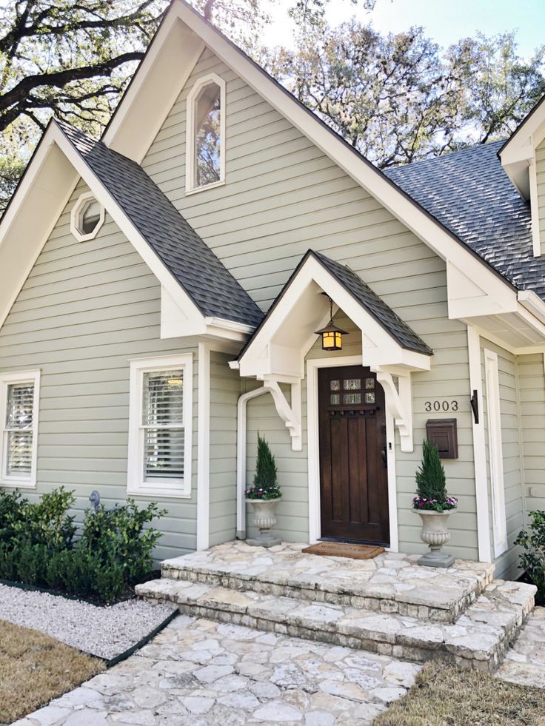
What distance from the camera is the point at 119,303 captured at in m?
7.57

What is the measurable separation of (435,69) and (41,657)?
19.3 meters

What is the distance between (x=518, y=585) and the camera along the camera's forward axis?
5.16 m

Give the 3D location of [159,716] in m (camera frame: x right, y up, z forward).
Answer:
(-0.67, -2.09, 3.43)

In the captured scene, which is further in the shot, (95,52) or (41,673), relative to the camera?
(95,52)

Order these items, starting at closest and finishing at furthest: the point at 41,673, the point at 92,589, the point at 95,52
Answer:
1. the point at 41,673
2. the point at 92,589
3. the point at 95,52

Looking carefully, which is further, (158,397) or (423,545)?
(158,397)

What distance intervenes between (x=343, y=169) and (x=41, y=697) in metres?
5.65

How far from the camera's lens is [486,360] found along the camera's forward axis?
599 centimetres

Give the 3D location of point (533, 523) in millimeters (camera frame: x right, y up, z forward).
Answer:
(2639, -1625, 5863)

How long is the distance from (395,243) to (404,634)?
384 centimetres

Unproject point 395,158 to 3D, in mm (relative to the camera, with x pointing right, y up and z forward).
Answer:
(3883, 6437, 18266)

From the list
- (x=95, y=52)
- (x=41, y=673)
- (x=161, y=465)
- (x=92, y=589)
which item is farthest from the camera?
(x=95, y=52)

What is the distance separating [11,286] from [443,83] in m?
15.2

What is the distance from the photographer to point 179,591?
5.27 metres

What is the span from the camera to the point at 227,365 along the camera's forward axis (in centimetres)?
689

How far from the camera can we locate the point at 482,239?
7234 millimetres

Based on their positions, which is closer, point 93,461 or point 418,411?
point 418,411

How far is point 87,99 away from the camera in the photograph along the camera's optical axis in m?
15.7

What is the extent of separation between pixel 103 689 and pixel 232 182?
5840 millimetres

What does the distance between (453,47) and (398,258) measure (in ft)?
50.5

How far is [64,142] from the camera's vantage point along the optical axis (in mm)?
7406

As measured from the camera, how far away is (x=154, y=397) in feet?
23.6
